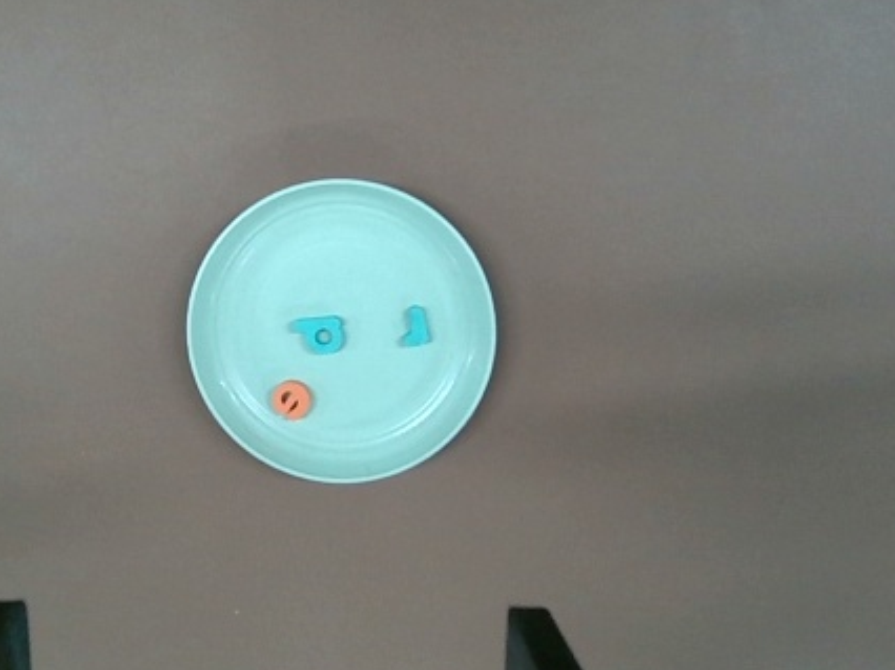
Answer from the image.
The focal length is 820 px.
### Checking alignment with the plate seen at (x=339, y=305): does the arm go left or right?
right

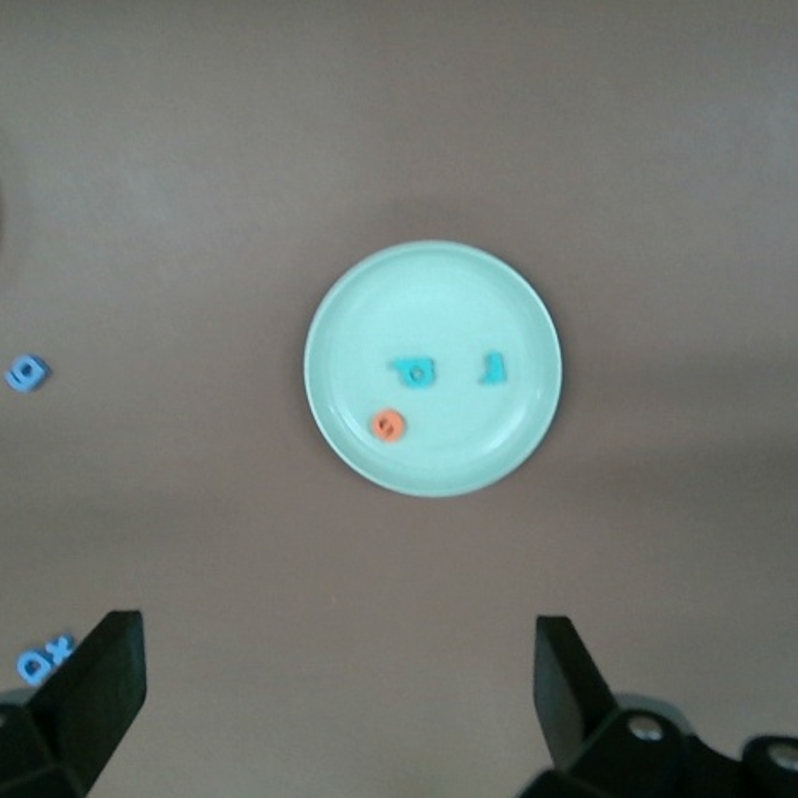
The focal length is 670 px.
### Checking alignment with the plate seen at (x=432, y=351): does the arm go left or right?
right

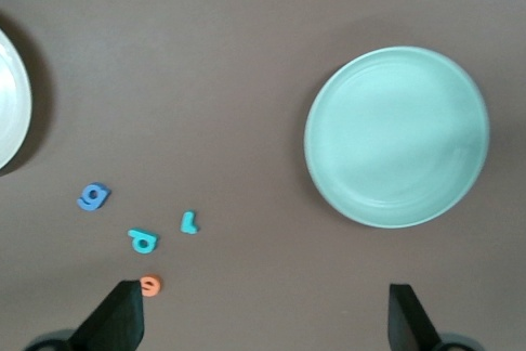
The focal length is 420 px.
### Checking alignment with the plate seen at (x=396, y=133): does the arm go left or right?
right

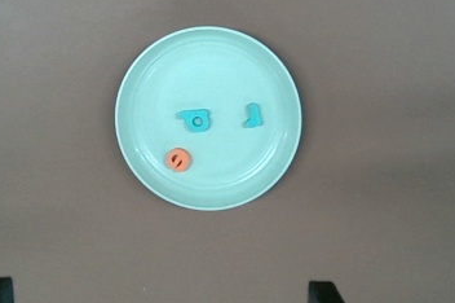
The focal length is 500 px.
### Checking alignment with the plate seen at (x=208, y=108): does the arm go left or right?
right

